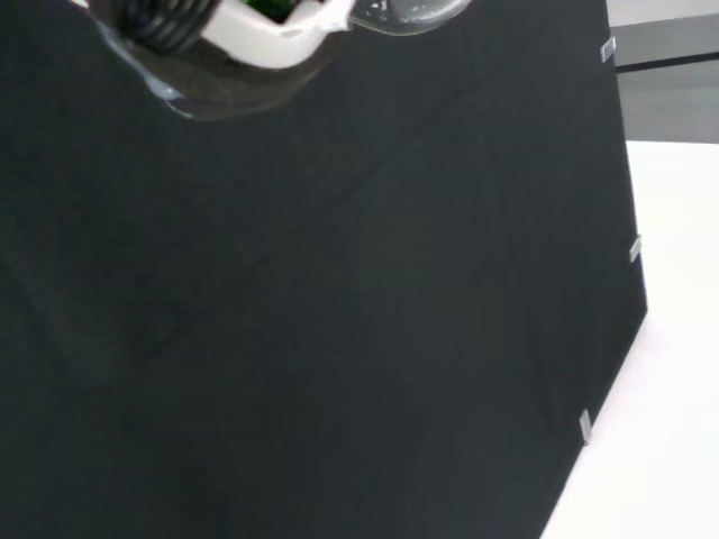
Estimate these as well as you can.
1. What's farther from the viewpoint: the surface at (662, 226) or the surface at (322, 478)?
surface at (662, 226)
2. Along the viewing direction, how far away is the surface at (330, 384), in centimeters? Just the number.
46.5
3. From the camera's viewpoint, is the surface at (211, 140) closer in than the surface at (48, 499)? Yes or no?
no
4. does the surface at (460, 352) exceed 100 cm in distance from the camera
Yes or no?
no
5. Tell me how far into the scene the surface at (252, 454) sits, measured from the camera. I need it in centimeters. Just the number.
41.2
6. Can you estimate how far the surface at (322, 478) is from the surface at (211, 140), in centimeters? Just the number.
23.7
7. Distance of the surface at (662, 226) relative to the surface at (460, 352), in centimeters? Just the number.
73.3
